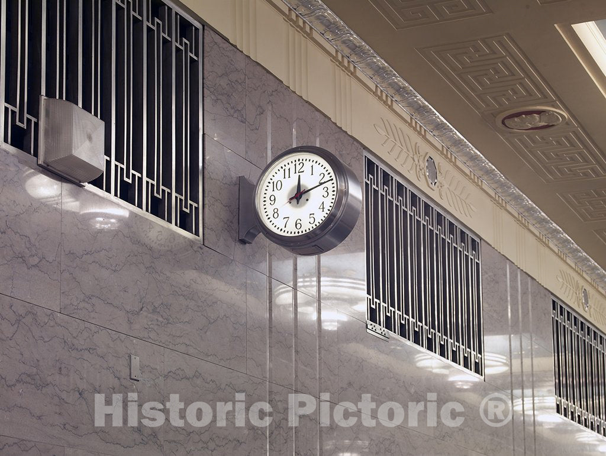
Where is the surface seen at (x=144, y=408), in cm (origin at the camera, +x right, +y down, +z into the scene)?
(-79, 89, 486)

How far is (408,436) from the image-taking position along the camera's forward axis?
787cm

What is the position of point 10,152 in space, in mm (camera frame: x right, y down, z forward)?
(-1260, -326, 4234)

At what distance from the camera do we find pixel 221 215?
19.1 ft

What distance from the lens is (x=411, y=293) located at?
828cm

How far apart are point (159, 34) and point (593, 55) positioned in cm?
375

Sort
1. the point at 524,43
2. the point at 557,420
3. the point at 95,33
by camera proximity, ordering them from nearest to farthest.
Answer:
the point at 95,33 → the point at 524,43 → the point at 557,420

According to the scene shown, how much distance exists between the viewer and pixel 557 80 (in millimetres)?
8039

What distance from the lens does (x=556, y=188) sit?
10.3m

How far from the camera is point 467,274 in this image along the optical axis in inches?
376

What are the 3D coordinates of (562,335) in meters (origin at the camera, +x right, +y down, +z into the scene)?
(3.19, 1.32, 12.08)

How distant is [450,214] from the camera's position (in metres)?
9.36

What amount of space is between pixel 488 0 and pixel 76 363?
4.09 m

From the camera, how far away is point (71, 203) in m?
4.56

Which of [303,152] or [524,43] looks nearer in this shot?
[303,152]

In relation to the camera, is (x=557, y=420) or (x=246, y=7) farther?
(x=557, y=420)

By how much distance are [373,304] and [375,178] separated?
1.07 meters

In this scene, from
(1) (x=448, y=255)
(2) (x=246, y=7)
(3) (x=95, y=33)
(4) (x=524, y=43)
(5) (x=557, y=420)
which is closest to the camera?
(3) (x=95, y=33)

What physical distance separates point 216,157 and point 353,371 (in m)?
2.16

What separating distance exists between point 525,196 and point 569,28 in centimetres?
347

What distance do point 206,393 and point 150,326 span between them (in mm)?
605

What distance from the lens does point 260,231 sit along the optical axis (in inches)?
230

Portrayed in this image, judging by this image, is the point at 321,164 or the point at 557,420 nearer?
the point at 321,164
